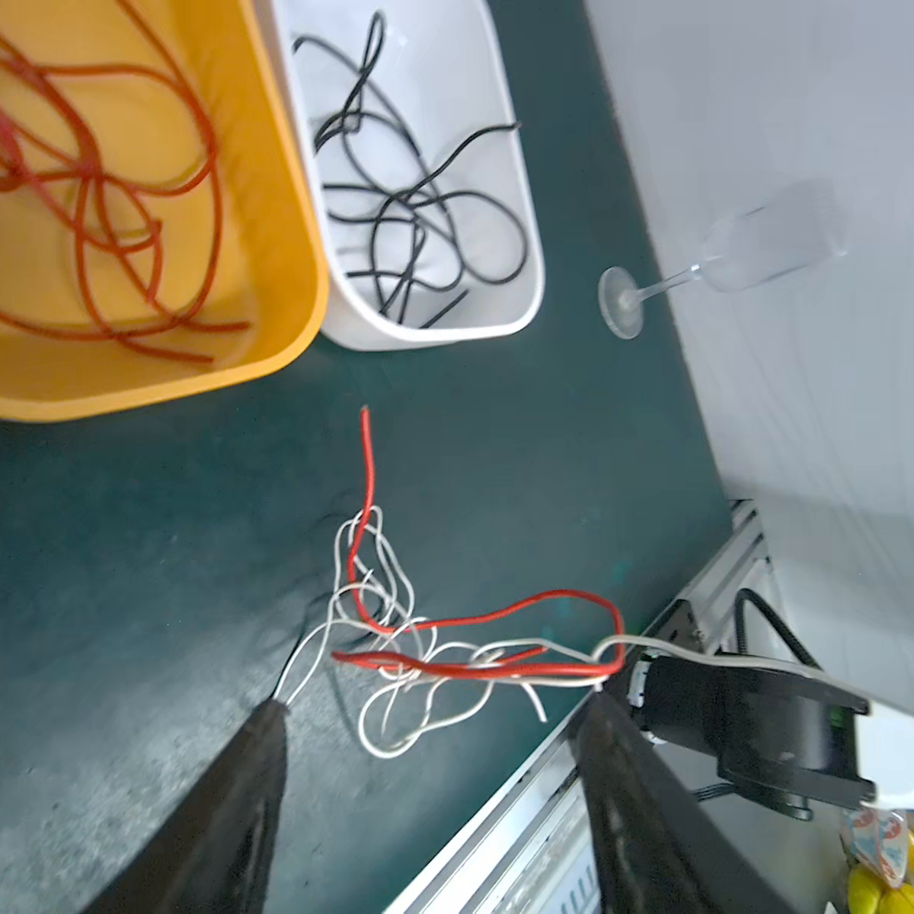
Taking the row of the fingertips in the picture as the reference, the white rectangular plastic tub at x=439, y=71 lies above it.
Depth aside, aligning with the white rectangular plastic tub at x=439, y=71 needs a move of 0.003 metres to the right and 0.146 metres up.
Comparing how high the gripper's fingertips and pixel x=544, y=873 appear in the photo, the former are higher.
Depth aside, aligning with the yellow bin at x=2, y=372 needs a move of 0.179 metres to the left and 0.017 metres up.
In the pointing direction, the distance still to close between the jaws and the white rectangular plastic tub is 0.383 metres.
